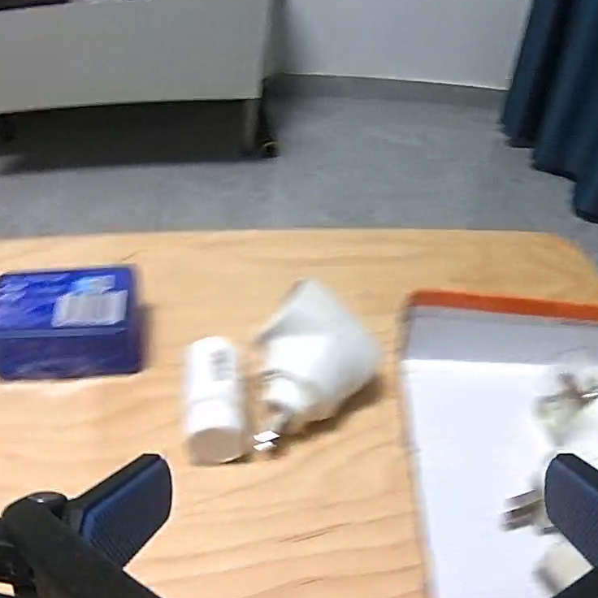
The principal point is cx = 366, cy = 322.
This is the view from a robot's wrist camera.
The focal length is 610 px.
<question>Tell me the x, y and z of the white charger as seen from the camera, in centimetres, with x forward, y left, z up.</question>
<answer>(27.2, 1.9, -1.3)</answer>
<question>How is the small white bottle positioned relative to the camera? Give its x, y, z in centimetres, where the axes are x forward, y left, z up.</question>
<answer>(25.9, 6.3, -3.3)</answer>
